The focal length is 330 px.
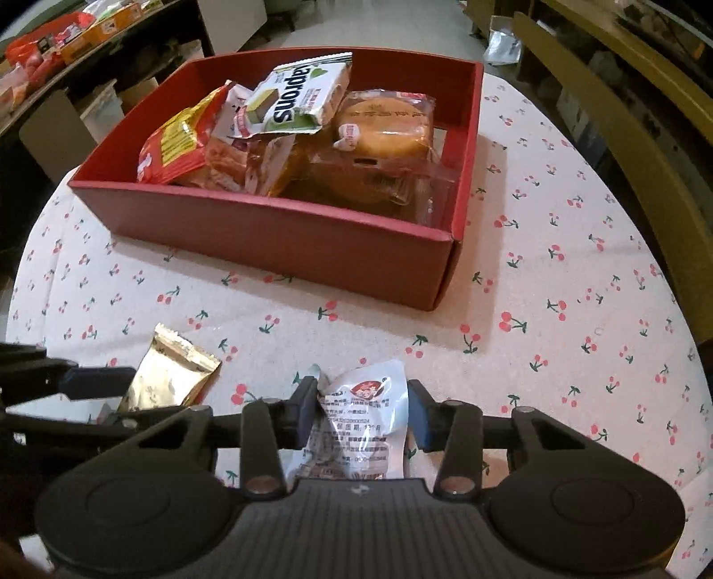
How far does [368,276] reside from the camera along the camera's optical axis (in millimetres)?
166

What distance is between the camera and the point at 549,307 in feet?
0.587

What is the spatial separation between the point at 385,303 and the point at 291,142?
10.0 centimetres

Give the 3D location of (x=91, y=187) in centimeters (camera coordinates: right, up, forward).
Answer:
(-18.4, 8.5, 16.2)

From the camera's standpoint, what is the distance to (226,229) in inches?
6.52

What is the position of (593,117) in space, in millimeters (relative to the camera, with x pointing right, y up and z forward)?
(293, 242, 281)

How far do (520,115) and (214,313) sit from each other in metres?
0.329

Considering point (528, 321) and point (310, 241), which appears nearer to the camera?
point (310, 241)

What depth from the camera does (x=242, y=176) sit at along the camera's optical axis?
19.6 centimetres

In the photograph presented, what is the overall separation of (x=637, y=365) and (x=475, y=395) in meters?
0.121

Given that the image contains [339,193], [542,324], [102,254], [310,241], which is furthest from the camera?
[102,254]

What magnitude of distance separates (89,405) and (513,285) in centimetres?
29.2

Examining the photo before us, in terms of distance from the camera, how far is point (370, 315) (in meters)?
0.184

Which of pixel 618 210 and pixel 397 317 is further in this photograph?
pixel 618 210

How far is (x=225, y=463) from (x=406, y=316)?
129mm

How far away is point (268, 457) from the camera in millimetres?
66

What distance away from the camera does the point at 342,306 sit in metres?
0.187

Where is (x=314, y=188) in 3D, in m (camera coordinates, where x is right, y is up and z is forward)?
(-0.027, 0.076, 0.196)

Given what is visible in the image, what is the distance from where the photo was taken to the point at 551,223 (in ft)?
0.671

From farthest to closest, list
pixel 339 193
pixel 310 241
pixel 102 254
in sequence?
1. pixel 102 254
2. pixel 339 193
3. pixel 310 241

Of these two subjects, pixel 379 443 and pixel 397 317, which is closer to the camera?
pixel 379 443

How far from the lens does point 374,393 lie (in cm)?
13.6

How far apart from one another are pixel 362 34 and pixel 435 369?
143.4 centimetres
